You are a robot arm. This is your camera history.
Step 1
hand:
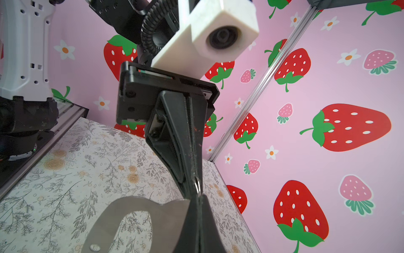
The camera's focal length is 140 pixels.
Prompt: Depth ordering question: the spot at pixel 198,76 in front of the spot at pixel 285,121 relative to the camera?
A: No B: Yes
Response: B

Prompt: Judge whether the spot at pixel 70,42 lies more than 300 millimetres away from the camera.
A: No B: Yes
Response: B

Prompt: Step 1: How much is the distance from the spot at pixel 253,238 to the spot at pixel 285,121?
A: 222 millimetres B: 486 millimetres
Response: B

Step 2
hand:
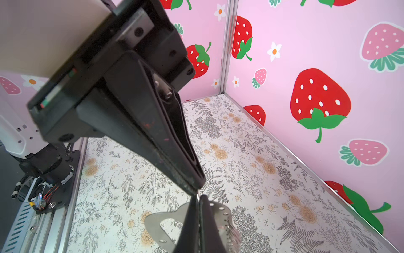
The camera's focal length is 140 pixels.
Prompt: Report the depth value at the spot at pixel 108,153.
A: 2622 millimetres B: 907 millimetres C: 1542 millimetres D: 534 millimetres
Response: D

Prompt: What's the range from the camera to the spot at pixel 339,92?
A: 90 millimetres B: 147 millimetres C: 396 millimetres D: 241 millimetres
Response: C

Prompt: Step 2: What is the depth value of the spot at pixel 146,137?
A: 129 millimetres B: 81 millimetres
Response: B

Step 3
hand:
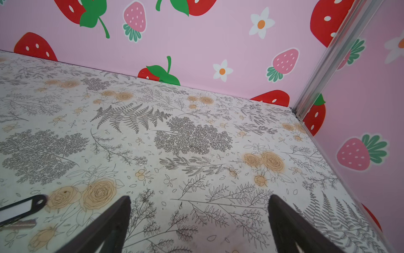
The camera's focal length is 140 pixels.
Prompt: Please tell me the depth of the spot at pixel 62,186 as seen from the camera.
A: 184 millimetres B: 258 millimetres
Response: A

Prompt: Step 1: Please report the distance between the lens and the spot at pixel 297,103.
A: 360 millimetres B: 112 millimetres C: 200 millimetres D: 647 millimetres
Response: D

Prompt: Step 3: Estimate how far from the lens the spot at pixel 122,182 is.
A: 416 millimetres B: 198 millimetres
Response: B

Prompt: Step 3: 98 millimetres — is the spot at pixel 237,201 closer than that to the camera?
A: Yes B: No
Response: B

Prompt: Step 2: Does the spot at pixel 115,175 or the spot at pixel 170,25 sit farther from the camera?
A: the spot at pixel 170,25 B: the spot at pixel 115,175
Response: B

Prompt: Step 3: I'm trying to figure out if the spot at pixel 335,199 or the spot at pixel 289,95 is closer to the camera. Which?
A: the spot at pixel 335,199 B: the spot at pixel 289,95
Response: A

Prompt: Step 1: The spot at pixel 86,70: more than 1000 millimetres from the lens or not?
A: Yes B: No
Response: B

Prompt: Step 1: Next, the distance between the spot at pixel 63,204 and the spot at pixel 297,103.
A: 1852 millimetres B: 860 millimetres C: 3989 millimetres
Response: B

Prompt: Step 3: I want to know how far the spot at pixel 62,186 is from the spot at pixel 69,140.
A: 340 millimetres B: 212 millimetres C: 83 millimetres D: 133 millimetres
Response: C

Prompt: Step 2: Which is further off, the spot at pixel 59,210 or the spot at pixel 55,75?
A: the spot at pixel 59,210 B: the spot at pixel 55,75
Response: A

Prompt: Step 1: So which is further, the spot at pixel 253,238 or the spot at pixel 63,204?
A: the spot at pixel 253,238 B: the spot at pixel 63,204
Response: A

